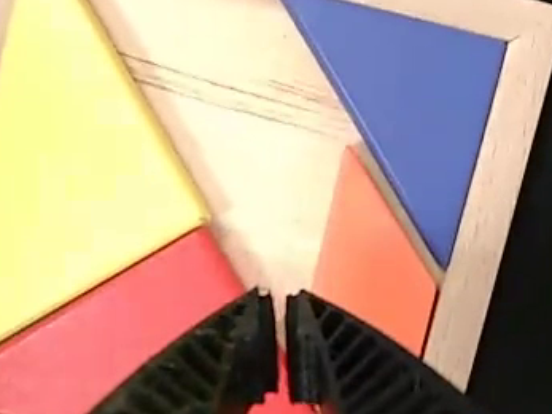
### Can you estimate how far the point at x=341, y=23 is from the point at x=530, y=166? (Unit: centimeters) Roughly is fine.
Close to 5cm.

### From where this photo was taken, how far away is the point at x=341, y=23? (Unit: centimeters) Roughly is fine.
Roughly 15cm.

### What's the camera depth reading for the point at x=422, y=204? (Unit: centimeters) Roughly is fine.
That's 15cm.

